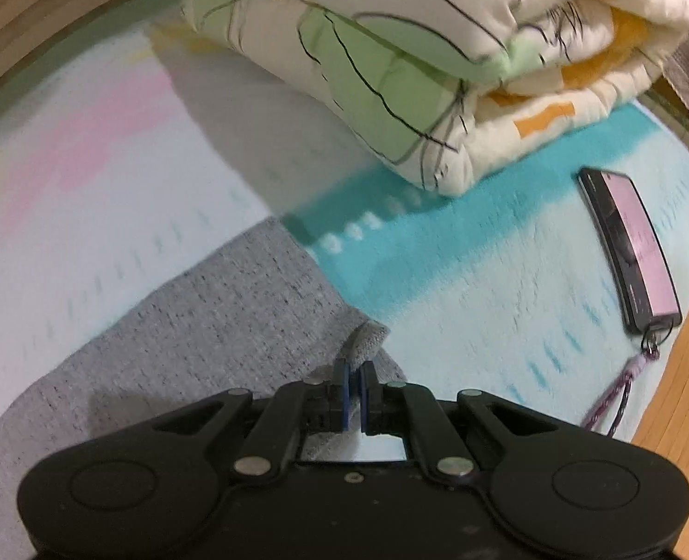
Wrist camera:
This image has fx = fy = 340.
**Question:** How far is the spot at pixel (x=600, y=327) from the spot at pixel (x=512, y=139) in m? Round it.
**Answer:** Approximately 0.16 metres.

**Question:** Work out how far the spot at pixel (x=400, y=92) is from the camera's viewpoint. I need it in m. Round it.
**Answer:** Approximately 0.18 metres.

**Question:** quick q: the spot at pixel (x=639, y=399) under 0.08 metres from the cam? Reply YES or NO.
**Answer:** NO.

